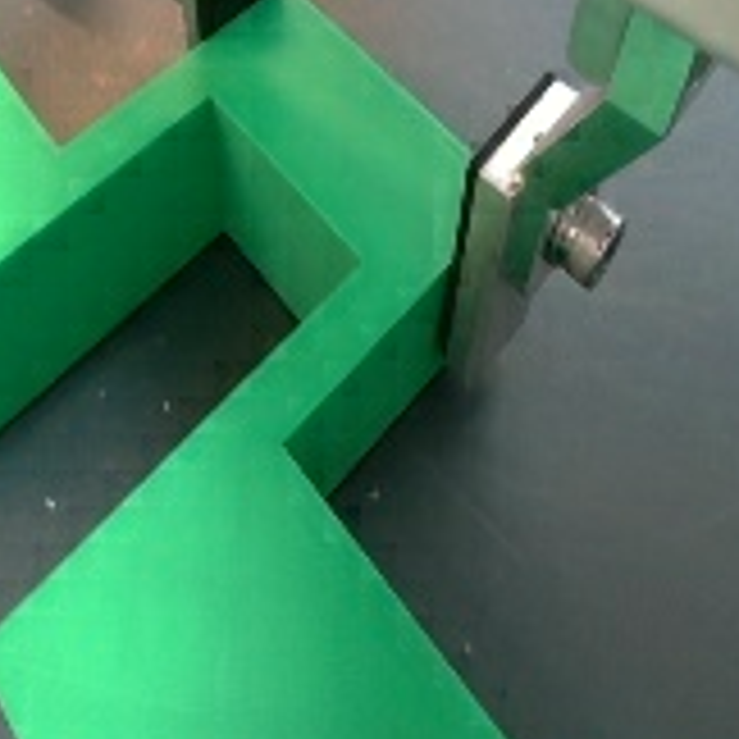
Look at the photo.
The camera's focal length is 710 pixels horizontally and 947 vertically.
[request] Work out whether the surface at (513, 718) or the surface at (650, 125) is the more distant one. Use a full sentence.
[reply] Of the surface at (513, 718) and the surface at (650, 125), the more distant from the viewpoint is the surface at (513, 718).
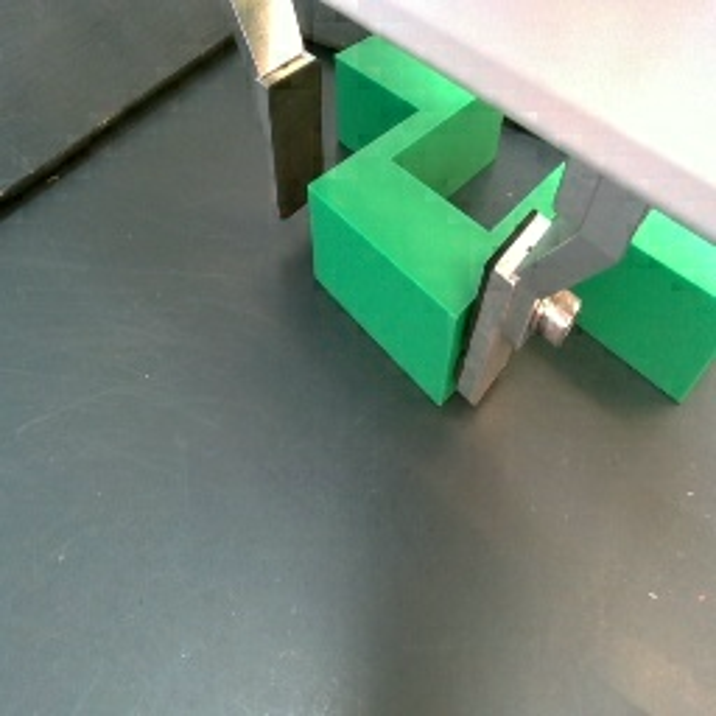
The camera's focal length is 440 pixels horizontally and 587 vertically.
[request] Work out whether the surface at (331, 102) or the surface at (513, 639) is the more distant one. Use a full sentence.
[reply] Of the surface at (331, 102) and the surface at (513, 639), the more distant from the viewpoint is the surface at (331, 102).
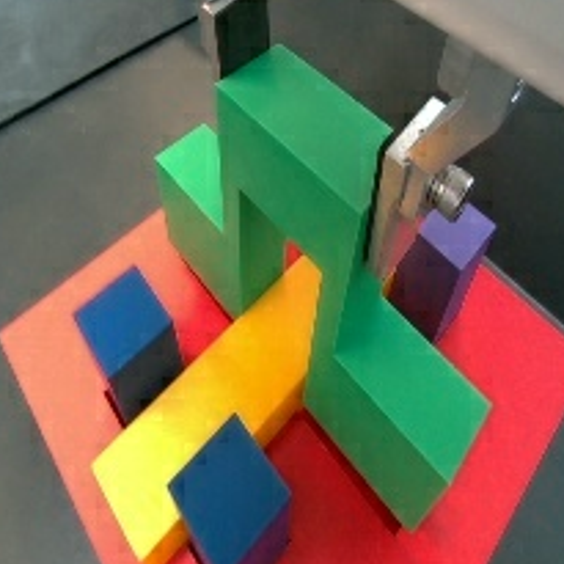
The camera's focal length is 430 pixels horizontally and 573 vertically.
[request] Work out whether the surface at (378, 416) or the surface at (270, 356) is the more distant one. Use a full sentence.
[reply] Of the surface at (378, 416) and the surface at (270, 356), the more distant from the viewpoint is the surface at (270, 356).
